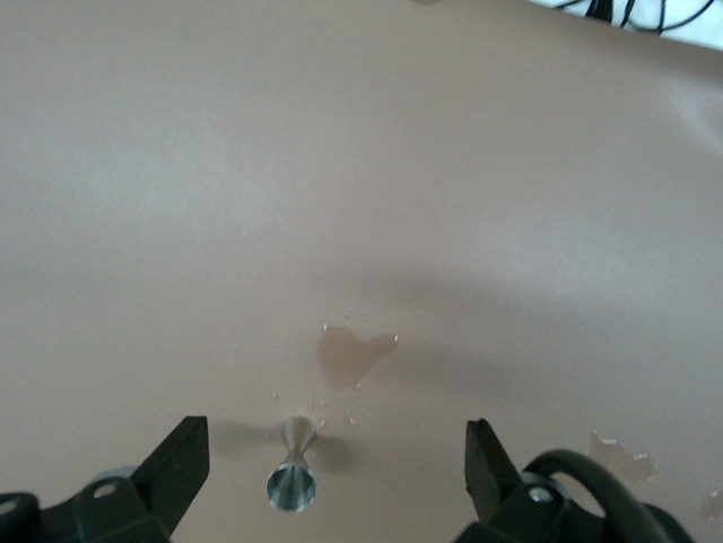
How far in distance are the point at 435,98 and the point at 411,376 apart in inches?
13.02

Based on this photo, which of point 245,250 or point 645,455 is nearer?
point 245,250

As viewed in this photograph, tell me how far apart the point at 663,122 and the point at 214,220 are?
558 mm

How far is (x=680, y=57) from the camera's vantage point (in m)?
0.532

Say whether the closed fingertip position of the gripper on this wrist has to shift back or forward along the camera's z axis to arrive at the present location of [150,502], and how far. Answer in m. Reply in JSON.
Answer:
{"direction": "back", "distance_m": 0.050}

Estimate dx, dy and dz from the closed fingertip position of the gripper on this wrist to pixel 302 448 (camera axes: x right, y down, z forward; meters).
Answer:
(-0.062, 0.136, 0.338)

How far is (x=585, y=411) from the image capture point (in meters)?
0.561

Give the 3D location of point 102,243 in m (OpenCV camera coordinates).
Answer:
(-0.296, -0.037, 0.489)

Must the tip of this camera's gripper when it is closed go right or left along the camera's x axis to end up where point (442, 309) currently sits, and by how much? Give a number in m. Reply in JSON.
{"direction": "right", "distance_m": 0.104}

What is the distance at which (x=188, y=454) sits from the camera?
0.135 m

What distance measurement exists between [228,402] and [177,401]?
0.059m

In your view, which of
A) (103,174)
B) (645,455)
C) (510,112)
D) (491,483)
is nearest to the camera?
(491,483)

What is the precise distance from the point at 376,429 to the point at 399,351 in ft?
0.332

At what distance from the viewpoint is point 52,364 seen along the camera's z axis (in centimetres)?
49.6

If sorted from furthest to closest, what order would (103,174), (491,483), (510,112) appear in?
(510,112)
(103,174)
(491,483)

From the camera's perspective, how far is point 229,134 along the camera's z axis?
49.2 cm

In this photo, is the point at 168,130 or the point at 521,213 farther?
the point at 521,213

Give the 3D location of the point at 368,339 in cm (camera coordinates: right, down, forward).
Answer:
(0.5, 7.6, 52.6)

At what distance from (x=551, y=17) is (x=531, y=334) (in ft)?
1.247

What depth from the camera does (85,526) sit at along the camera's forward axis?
93 mm

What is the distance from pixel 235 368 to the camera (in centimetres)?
51.5

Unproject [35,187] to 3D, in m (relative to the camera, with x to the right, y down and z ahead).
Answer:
(-0.363, -0.098, 0.478)

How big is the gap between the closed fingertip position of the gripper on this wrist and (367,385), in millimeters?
374

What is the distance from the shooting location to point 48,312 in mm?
490

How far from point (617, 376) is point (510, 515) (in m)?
0.554

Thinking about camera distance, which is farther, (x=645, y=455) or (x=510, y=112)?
(x=645, y=455)

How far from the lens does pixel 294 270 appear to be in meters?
0.511
